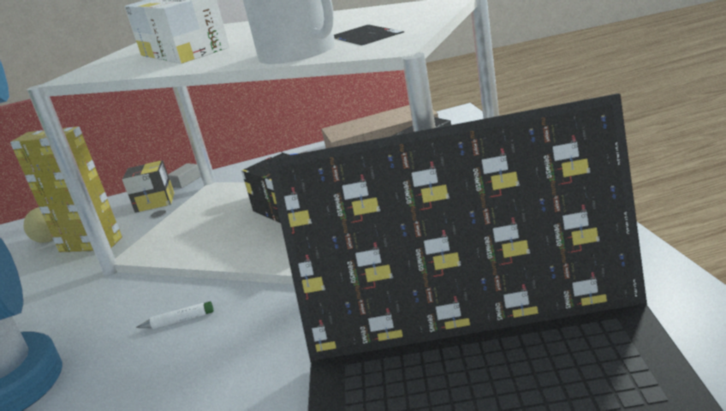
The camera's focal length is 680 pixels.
Input: Depth check: is the laptop @ (479, 270) in front of the box @ (57, 193) from the camera's point of view? Return a boolean.
Output: True
Input: Say the depth of the card @ (366, 34). Roughly is fine. Say it as you would aloud.
Output: Seventy-five centimetres.
Input: what depth is the marker @ (178, 315) at
Roughly is fine. Say it as you would aloud.
Output: Eighty centimetres.
Input: At what distance from the camera does the spot at pixel (560, 405) appear? Roughly is fine. Say it as you would aloud.
Output: Fifty-six centimetres.
Input: How far from the camera would you say the spot at pixel (163, 170) is? Roughly is fine. Say it as you would aloud.
Output: One hundred fourteen centimetres.
Input: Quick one: depth of the spot at pixel (233, 325)? Roughly is fine. Say it as you would aloud.
Output: Seventy-eight centimetres.
Input: How far off is the box @ (57, 193) from the laptop @ (479, 270)? Roughly is fine. Say it as you would aloud.
Output: Sixty-five centimetres.
Input: So how far away from us is the spot at pixel (556, 128) in this picture? Roughly is fine. Say it as you would aloud.
Output: Sixty-three centimetres.
